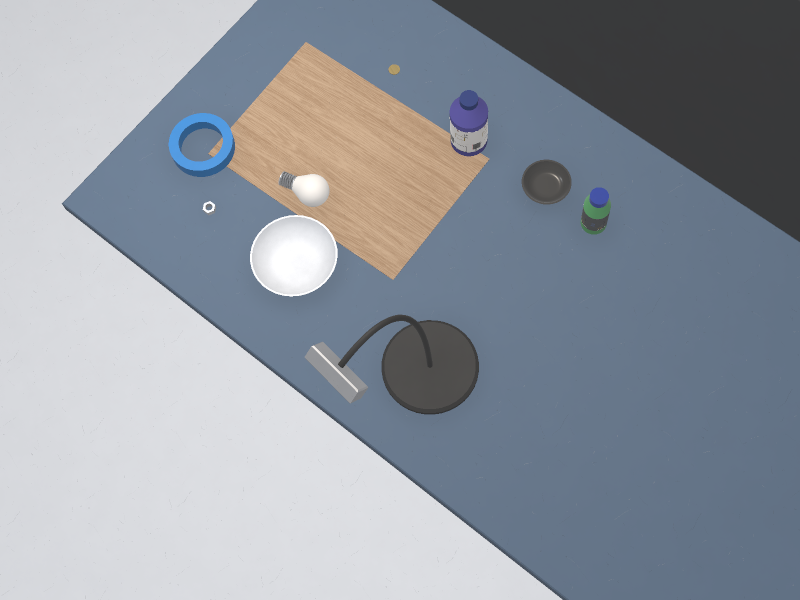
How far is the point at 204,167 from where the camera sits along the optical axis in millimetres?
2185

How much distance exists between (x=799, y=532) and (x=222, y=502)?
50.01 inches

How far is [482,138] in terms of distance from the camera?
2.153m

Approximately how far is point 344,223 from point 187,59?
116.3 centimetres

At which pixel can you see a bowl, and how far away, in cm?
[546, 182], 216.6 cm

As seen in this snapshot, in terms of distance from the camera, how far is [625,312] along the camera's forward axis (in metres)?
2.082

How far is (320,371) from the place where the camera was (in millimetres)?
1717

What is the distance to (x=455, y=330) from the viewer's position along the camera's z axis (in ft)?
6.781

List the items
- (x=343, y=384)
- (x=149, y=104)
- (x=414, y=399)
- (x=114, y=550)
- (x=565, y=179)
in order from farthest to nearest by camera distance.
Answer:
(x=149, y=104) → (x=114, y=550) → (x=565, y=179) → (x=414, y=399) → (x=343, y=384)

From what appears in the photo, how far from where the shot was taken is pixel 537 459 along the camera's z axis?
2004mm

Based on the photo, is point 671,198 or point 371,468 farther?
point 371,468

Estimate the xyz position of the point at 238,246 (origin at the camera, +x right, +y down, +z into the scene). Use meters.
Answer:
(-0.269, -0.089, 2.158)

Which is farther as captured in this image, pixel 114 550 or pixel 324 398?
pixel 114 550

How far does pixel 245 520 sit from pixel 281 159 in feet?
2.916

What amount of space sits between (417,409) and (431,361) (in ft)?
0.257

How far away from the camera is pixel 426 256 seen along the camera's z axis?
213.4 centimetres

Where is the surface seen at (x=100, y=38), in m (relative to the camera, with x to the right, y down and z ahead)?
(-0.735, -0.641, 3.178)

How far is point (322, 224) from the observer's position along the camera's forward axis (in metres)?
2.125
